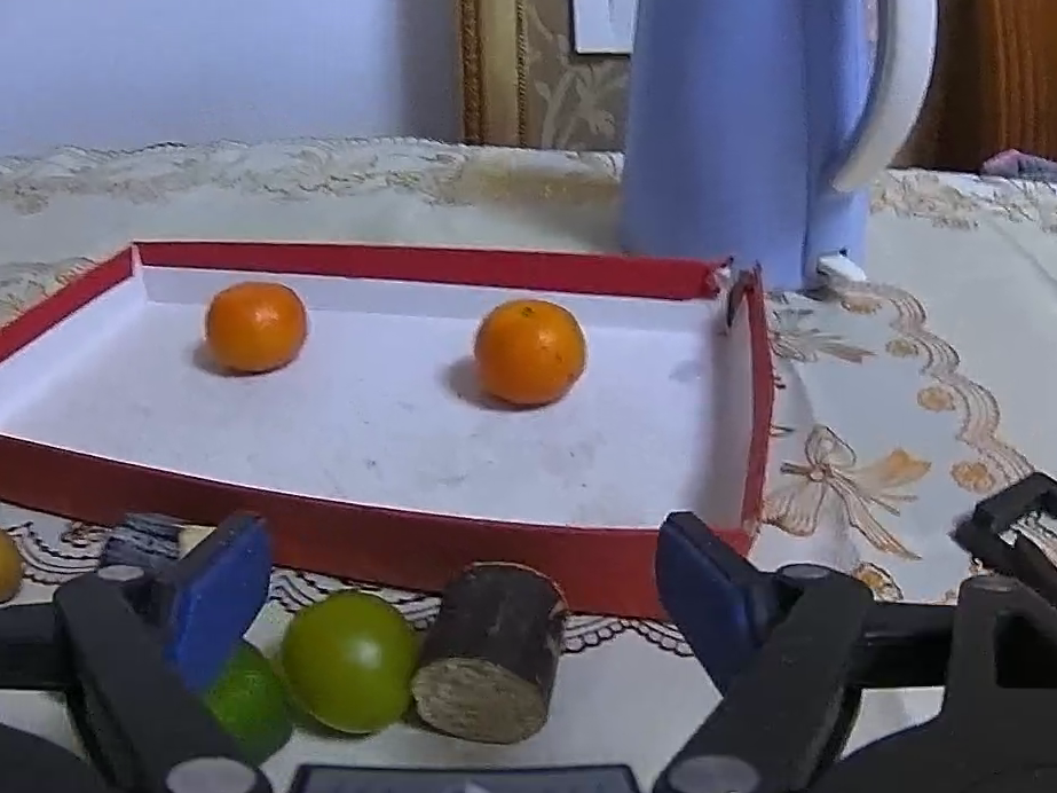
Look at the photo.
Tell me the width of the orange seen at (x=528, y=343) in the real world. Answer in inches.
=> 1.7 inches
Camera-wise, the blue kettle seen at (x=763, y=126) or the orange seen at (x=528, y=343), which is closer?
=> The orange
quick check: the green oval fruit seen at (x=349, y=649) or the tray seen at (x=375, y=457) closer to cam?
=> The green oval fruit
